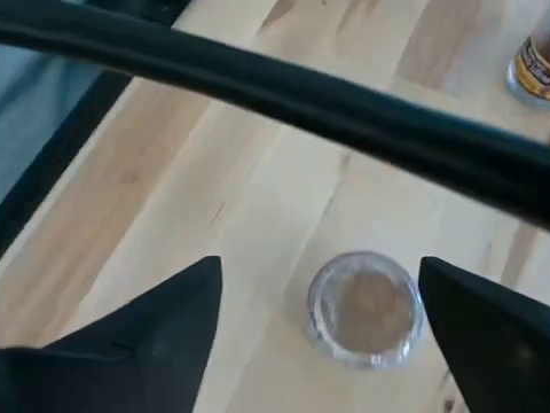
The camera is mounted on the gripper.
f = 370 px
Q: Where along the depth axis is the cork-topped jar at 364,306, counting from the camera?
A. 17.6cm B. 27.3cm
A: A.
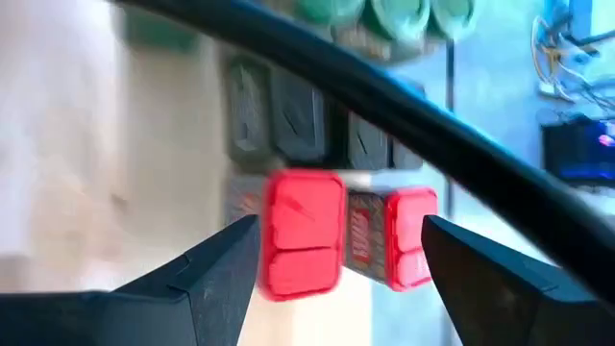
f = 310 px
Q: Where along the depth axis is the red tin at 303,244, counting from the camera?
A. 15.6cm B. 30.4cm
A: A.
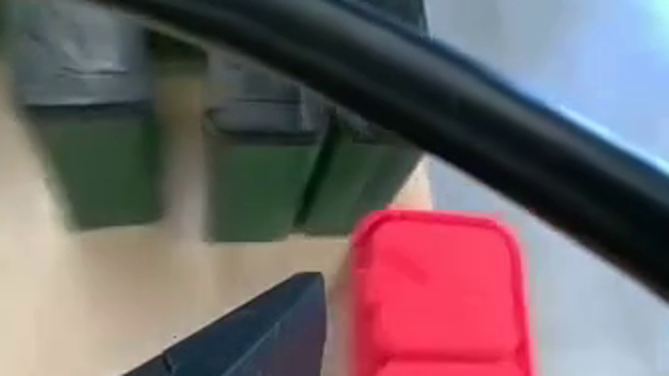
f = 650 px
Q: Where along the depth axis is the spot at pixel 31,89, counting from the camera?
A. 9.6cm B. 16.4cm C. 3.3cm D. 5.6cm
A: B.
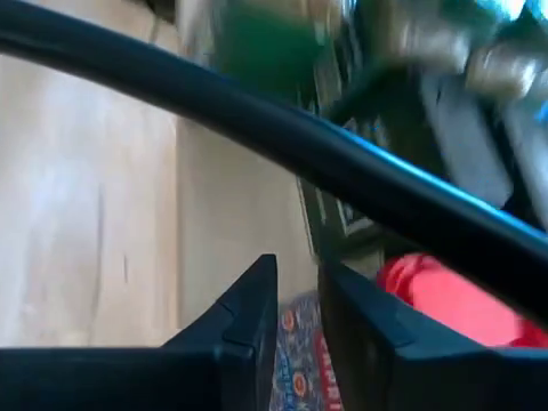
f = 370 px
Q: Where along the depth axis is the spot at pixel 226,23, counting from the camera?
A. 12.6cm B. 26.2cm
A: A.
